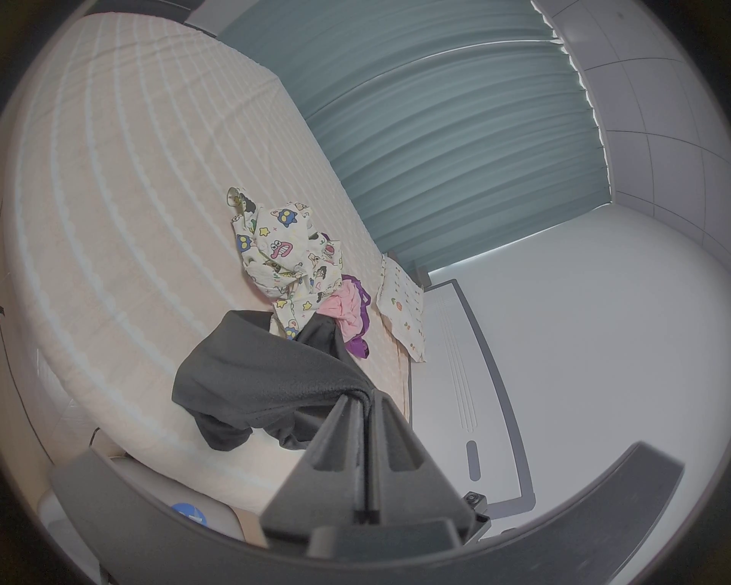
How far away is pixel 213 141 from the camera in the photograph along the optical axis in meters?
0.33

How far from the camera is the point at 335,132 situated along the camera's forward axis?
1.29m

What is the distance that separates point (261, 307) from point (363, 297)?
1.471ft

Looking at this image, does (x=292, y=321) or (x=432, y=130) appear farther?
(x=432, y=130)

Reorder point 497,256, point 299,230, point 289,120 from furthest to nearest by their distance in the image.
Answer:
1. point 497,256
2. point 289,120
3. point 299,230

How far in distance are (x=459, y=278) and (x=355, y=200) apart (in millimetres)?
1084

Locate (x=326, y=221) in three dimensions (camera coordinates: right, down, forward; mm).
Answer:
(-159, -298, 794)

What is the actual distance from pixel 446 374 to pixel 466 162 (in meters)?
1.54

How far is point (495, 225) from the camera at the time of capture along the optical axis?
1506 mm

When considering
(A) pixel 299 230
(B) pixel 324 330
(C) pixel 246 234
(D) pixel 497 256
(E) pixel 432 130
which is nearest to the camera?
(C) pixel 246 234

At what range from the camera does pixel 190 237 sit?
26.1 cm

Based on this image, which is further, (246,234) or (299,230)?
(299,230)

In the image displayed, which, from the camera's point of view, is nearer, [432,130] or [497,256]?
[432,130]

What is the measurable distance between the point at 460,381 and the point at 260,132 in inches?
51.54

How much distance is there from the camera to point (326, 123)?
125.8cm

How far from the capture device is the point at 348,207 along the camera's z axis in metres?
1.16

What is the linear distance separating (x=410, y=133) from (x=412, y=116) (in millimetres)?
142

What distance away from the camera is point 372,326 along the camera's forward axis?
0.83 m

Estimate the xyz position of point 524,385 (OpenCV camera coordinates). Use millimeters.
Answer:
(677, 395, 642)

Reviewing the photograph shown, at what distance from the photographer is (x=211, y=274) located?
0.29m

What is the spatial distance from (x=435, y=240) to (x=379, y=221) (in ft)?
1.75

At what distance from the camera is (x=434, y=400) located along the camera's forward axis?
0.81m

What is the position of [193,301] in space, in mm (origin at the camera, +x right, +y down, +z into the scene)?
(-263, 15, 244)
